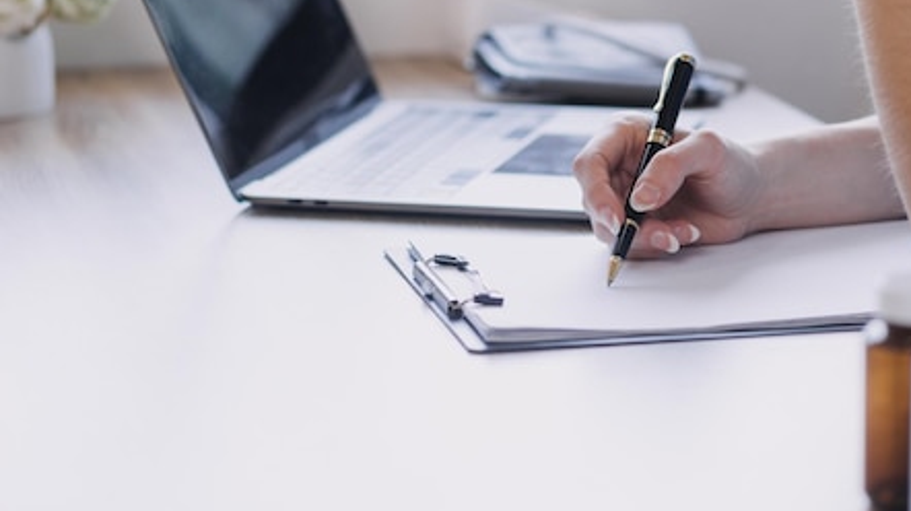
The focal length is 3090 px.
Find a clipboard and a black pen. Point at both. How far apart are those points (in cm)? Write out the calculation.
Clipboard: at (648, 289), depth ≈ 173.4 cm
Black pen: at (654, 145), depth ≈ 183.2 cm
Offset in the image plane ≈ 8.2 cm
Depth offset = 183.2 − 173.4 = 9.8 cm
Total distance = √(offset in the image plane² + depth offset²) = √(8.2² + 9.8²) = 12.8 cm
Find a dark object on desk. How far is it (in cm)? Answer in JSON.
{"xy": [592, 62], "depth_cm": 236.9}
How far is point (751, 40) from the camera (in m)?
2.681
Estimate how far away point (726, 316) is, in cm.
167.0
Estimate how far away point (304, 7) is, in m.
2.247
